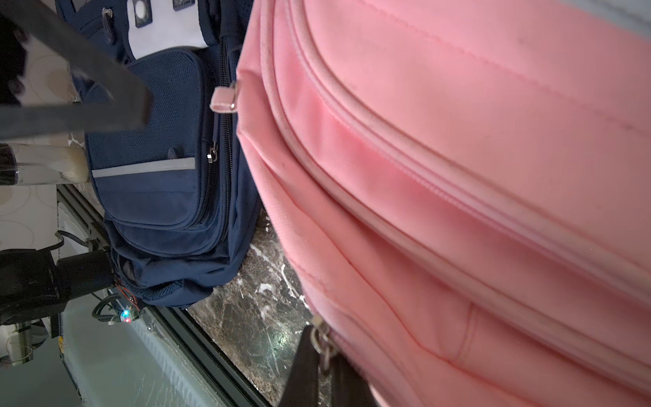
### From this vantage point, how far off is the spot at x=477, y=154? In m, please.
around 0.080 m

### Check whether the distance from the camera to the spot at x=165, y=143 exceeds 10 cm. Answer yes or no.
yes

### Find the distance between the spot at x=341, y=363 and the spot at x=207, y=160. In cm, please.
around 18.7 cm

